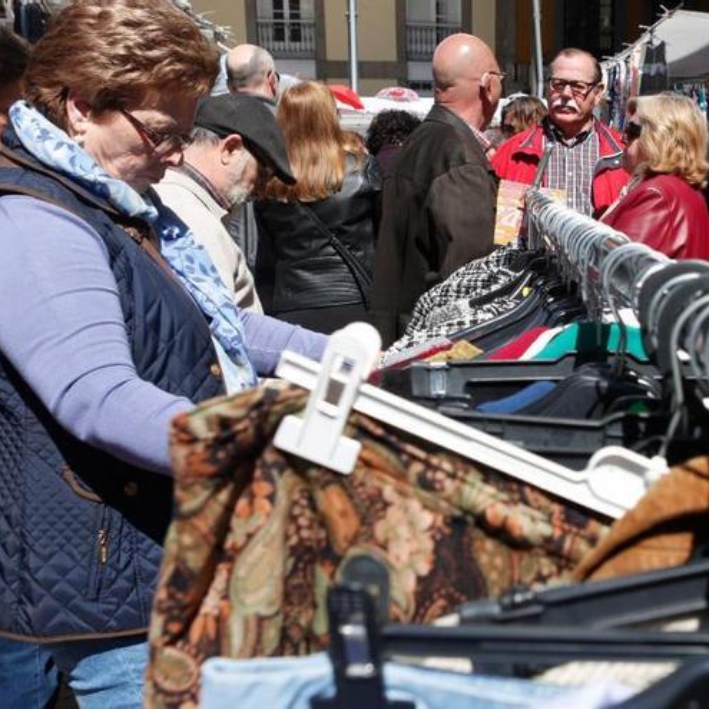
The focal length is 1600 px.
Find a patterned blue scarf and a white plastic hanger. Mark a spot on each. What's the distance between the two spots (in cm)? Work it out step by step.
Patterned blue scarf: at (162, 224), depth ≈ 204.3 cm
White plastic hanger: at (463, 440), depth ≈ 150.1 cm
Gap across the image ≈ 48.3 cm
Depth gap = 204.3 − 150.1 = 54.2 cm
Total distance = √(gap across the image² + depth gap²) = √(48.3² + 54.2²) = 72.6 cm
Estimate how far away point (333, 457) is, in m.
1.451
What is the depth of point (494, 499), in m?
1.514
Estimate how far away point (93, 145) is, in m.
1.925
